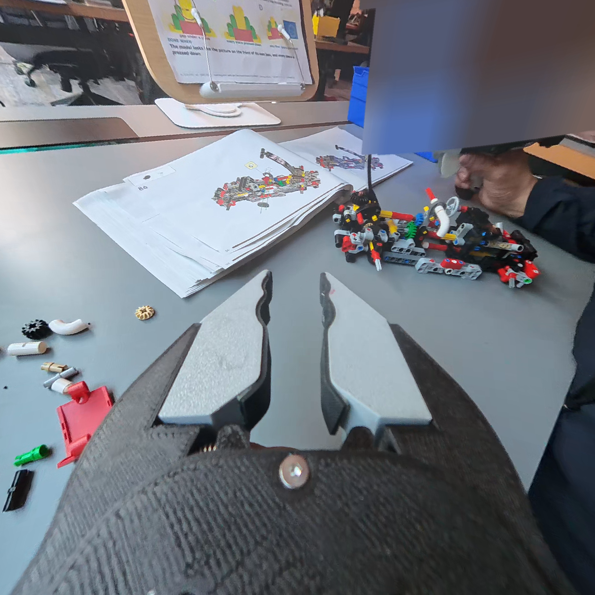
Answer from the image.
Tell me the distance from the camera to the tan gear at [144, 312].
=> Estimated at 19.5 cm.
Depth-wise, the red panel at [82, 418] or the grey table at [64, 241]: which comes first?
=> Pretty sure it's the red panel.
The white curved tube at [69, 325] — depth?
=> I'd estimate 17.4 cm.
